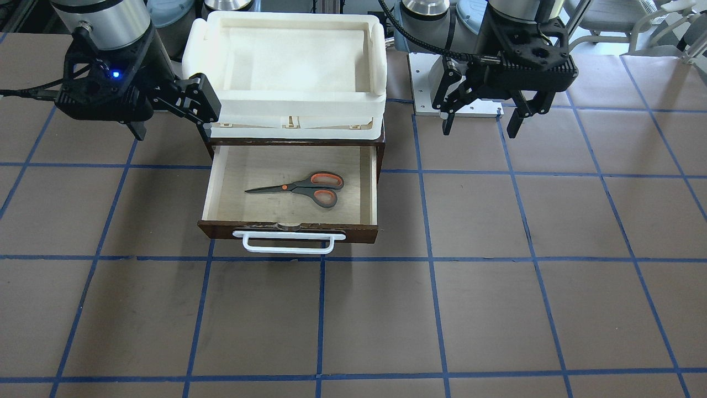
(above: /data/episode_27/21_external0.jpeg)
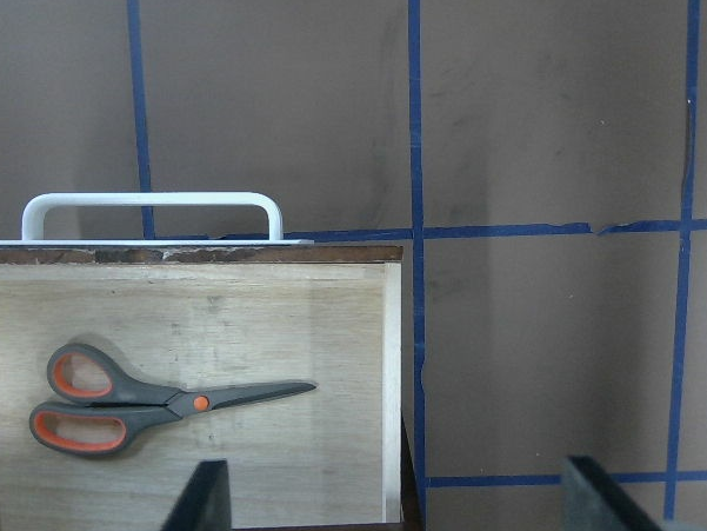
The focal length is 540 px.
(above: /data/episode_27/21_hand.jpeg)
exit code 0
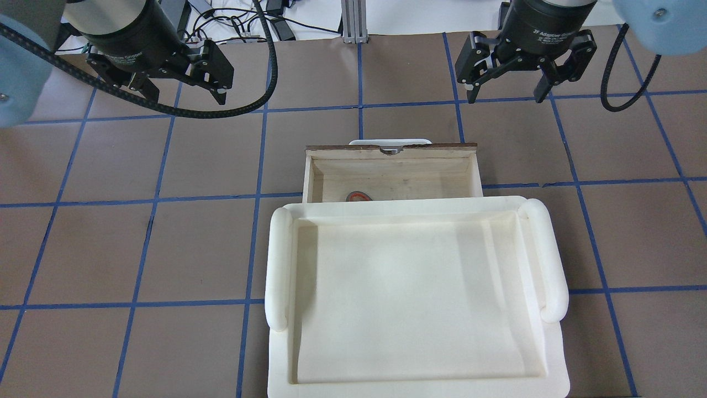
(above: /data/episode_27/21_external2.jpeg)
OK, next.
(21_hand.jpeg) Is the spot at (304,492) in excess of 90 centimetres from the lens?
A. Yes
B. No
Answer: B
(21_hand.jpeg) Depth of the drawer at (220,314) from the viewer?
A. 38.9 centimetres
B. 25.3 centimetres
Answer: A
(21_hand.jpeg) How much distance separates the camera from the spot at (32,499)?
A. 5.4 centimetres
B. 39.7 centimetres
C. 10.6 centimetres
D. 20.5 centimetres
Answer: B
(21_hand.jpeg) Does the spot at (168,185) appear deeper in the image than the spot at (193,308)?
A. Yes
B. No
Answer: A
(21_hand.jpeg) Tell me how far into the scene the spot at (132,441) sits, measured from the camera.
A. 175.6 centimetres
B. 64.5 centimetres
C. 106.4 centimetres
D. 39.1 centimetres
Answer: D
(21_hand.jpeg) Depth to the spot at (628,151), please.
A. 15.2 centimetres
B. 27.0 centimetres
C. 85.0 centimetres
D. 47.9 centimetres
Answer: D
